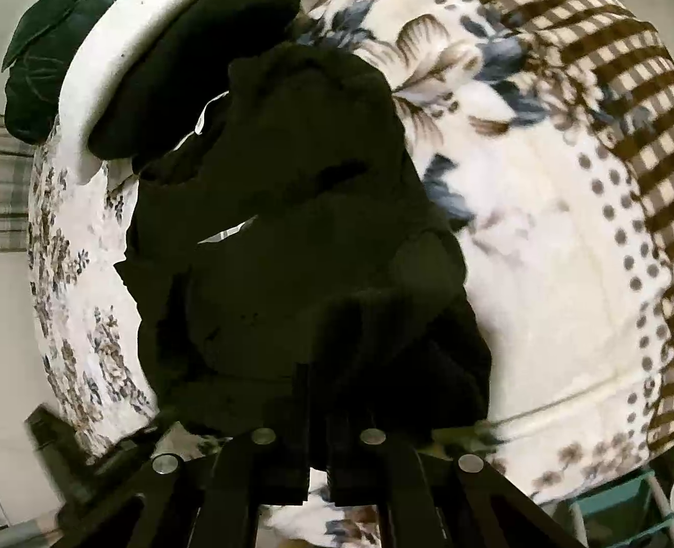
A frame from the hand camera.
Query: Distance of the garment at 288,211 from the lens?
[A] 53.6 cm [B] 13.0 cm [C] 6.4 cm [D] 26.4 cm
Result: D
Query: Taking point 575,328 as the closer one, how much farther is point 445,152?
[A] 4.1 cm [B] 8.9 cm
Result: A
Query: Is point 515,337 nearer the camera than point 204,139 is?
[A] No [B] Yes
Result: B
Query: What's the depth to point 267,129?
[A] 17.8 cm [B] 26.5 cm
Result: B
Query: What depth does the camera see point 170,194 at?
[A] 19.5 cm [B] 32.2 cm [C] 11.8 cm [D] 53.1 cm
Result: B
